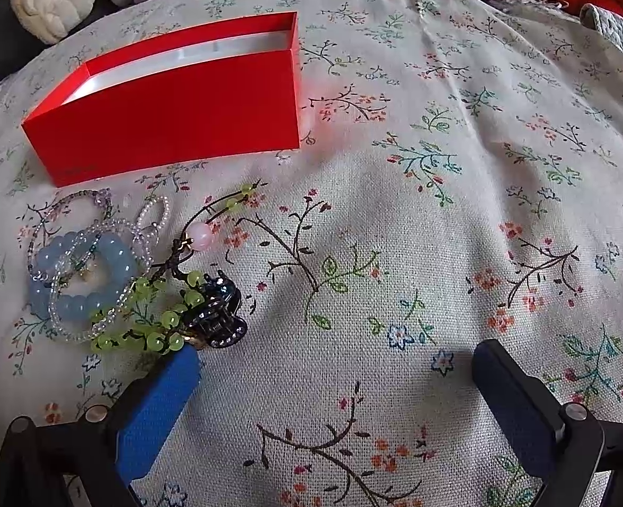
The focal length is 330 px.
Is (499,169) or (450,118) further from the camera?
(450,118)

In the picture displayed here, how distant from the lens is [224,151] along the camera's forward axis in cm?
16.9

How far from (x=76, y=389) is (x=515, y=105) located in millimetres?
312

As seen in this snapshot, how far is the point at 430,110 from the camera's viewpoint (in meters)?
0.19

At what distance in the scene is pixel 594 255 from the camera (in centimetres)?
11.0

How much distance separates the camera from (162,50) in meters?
0.19

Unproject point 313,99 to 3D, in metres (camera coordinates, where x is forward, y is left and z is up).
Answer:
(0.203, 0.000, 0.104)

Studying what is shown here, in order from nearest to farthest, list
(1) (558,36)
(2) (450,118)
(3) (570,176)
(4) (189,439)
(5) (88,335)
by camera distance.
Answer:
(4) (189,439)
(5) (88,335)
(3) (570,176)
(2) (450,118)
(1) (558,36)

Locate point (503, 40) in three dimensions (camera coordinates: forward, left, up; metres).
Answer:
(0.263, -0.211, 0.242)

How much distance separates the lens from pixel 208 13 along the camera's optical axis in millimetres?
311

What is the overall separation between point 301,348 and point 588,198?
16.6 centimetres

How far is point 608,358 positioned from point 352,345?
10.6cm

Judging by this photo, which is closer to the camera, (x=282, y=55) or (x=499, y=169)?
(x=282, y=55)

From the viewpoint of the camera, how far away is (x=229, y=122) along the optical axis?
15.5 centimetres

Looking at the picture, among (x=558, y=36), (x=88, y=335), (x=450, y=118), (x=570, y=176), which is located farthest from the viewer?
(x=558, y=36)

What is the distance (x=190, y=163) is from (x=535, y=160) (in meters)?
0.20

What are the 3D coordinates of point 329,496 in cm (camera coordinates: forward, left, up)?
(7.3, -0.4, -6.8)

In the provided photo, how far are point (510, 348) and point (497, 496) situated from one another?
0.173 ft

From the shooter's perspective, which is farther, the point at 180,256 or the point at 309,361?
the point at 180,256

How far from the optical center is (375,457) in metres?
0.08

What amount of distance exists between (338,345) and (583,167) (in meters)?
0.18

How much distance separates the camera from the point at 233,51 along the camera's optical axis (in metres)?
0.18

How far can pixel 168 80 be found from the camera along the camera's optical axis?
132 mm
